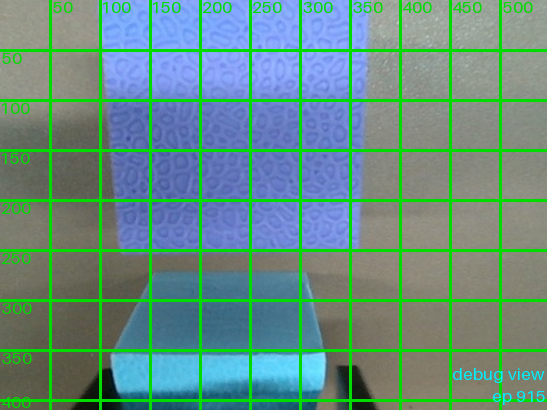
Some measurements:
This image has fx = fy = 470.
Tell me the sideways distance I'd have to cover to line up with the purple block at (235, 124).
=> right: 0.4 centimetres
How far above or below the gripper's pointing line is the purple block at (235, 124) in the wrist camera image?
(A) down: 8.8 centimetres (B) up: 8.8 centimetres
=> B
